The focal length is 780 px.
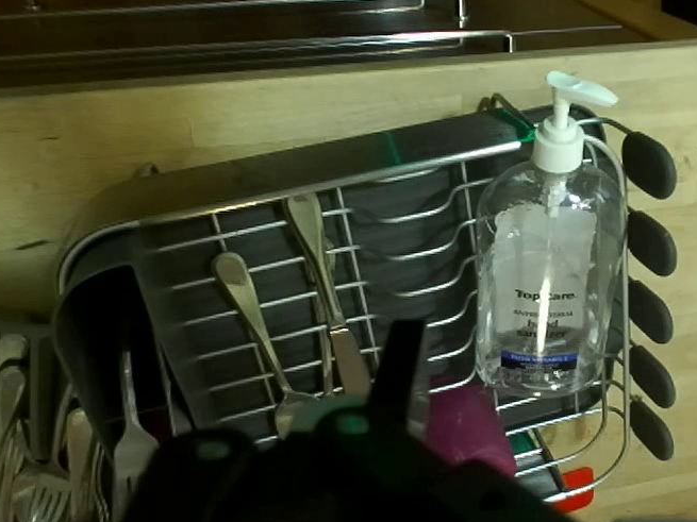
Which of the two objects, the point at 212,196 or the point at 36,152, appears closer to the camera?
the point at 212,196

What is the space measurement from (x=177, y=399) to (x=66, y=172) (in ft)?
0.62

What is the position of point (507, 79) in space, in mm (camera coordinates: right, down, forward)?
(118, -136, 570)

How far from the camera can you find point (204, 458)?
0.356ft

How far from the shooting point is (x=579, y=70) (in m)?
0.57

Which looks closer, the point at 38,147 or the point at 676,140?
the point at 38,147

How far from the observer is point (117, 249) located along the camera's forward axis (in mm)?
453

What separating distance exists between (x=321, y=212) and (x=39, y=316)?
23.2 centimetres

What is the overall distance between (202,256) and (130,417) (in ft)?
0.40

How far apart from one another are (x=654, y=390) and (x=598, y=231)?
17.1cm

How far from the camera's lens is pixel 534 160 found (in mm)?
450

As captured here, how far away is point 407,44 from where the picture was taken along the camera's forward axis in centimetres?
65.8

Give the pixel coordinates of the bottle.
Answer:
(549, 296)

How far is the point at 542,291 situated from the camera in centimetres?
50.0

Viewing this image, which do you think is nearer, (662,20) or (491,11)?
(662,20)

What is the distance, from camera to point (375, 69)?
56.3 cm

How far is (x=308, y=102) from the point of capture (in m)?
0.57

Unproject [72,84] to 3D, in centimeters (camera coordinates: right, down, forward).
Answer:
(-18.1, -11.9, 56.8)
